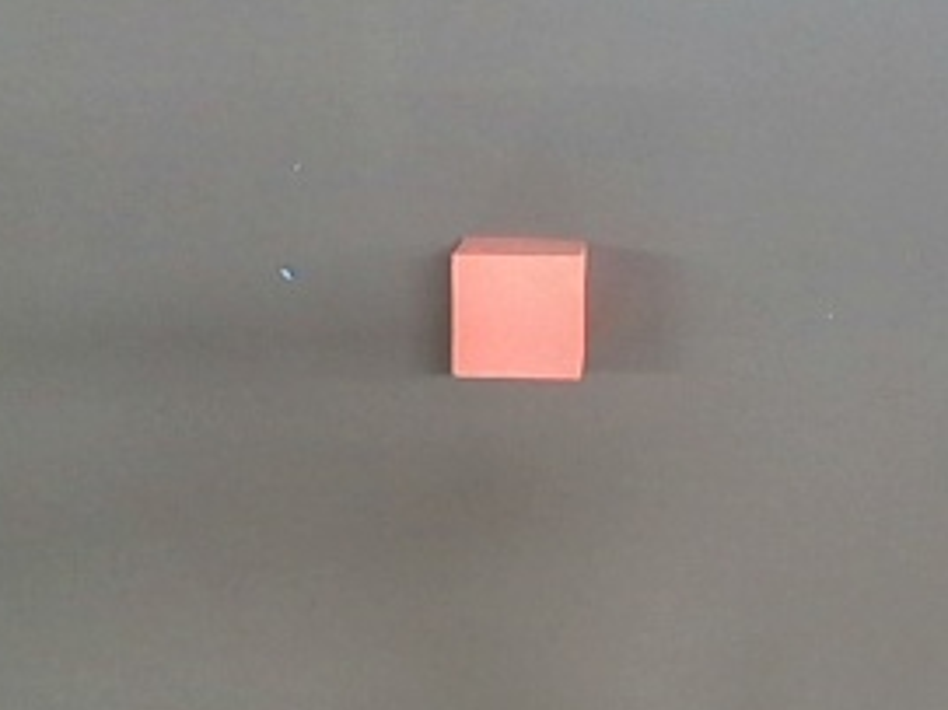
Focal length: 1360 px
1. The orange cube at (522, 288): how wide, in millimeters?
about 61mm
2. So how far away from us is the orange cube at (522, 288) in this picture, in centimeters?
about 64.2cm
